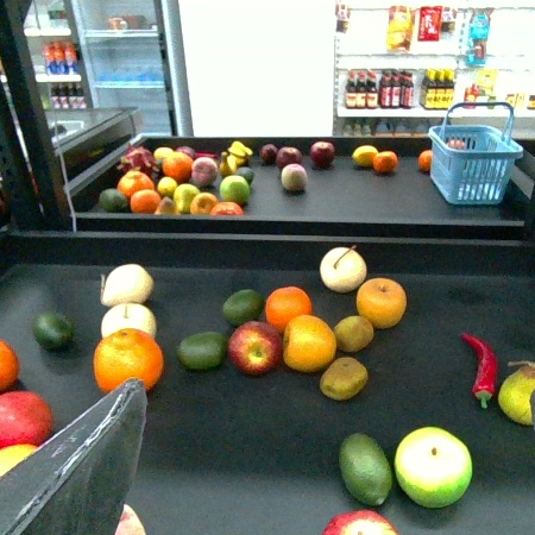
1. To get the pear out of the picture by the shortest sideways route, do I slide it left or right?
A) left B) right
B
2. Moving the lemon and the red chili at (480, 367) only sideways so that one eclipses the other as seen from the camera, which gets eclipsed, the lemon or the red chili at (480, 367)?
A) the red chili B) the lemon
B
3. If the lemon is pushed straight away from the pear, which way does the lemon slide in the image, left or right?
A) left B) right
A
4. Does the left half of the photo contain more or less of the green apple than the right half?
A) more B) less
B
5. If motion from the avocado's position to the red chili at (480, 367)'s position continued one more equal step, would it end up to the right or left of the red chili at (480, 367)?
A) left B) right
B
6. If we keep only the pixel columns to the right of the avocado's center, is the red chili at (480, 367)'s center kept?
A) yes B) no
A
